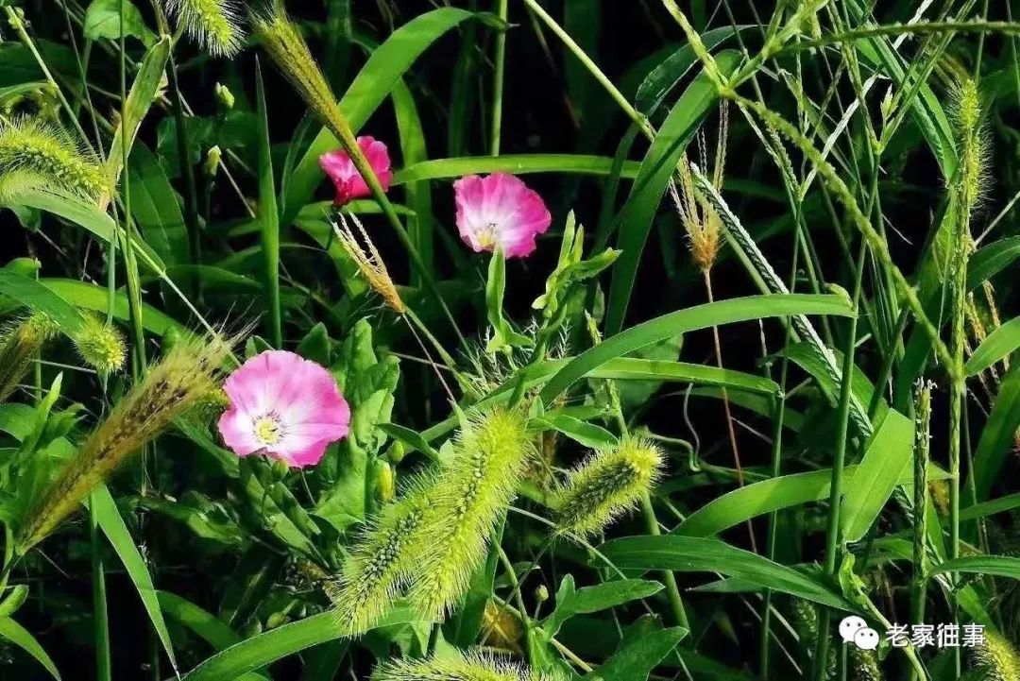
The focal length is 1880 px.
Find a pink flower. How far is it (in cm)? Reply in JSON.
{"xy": [282, 409], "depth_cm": 57.9}
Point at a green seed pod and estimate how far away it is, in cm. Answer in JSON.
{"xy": [467, 508], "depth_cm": 48.5}
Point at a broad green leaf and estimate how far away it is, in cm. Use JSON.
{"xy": [690, 324], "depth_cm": 56.9}
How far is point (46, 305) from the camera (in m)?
0.588
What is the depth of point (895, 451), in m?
0.584
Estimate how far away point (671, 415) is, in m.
0.789
